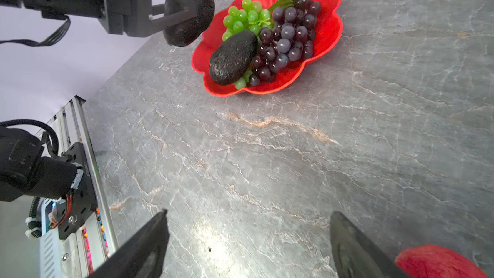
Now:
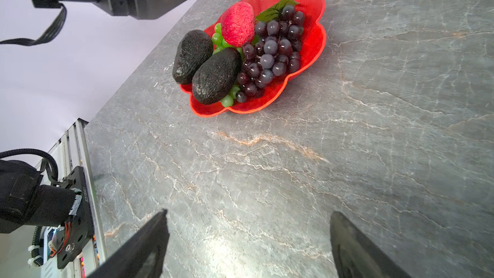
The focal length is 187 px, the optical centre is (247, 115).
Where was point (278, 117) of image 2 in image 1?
[289, 102]
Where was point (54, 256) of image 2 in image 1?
[55, 228]
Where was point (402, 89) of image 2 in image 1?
[409, 81]
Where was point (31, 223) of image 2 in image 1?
[31, 194]
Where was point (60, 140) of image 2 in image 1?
[56, 117]
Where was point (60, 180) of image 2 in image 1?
[59, 154]
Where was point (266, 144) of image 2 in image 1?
[277, 126]
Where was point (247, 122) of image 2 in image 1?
[259, 105]
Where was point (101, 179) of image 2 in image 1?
[103, 155]
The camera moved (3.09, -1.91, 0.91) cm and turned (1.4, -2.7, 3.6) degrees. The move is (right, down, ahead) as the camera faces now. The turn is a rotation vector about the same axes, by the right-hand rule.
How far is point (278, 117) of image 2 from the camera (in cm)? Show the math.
In image 1: (289, 102)
Lens distortion: small
Without the rotation = (289, 102) rotated by (-1.4, 2.7, -3.6) degrees = (298, 104)
Shift in x = 298 - 278 = 20 px
Pixels from centre = 298 - 247 = 51 px
Depth = (focal length * move right - pixels from centre * move ahead) / shift = (187 * 3.09 - 51 * 0.91) / 20 = (577.83 - 46.41) / 20 = 531.42 / 20 = 26.6 cm
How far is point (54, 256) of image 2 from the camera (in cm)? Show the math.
In image 1: (55, 228)
Lens distortion: small, but non-square pixels can throw off triangulation
Depth ≈ 33.6 cm
